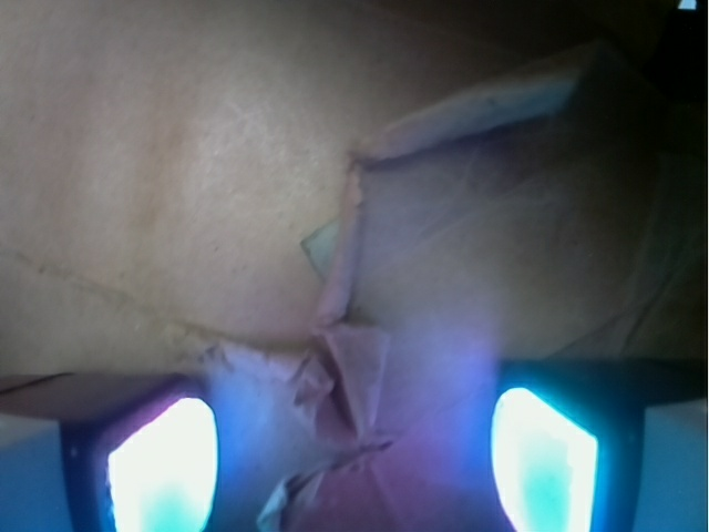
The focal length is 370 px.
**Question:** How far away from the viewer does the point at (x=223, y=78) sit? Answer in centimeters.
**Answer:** around 5.2cm

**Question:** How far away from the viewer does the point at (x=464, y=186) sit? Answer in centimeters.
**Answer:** around 5.2cm

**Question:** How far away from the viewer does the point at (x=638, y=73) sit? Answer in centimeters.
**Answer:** around 5.0cm

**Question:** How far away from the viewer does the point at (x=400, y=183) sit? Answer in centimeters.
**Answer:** around 5.2cm

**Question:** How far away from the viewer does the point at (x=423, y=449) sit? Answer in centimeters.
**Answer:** around 5.4cm

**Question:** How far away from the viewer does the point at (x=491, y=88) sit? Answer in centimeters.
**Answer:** around 5.0cm

